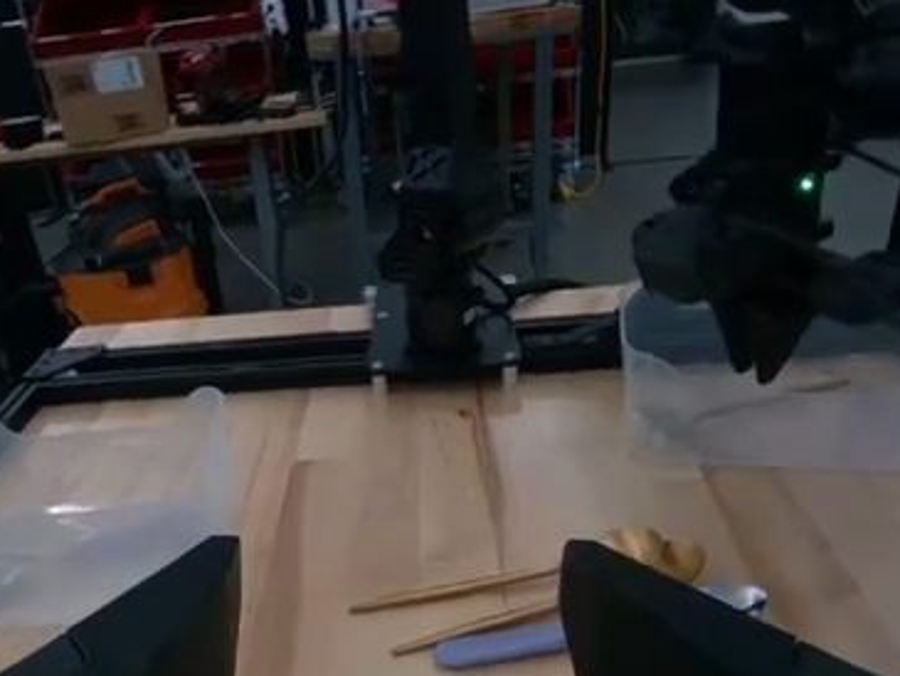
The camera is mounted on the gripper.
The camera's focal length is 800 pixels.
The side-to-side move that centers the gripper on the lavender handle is 84 mm to the right.
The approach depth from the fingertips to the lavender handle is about 250 mm.
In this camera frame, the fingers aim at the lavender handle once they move down.
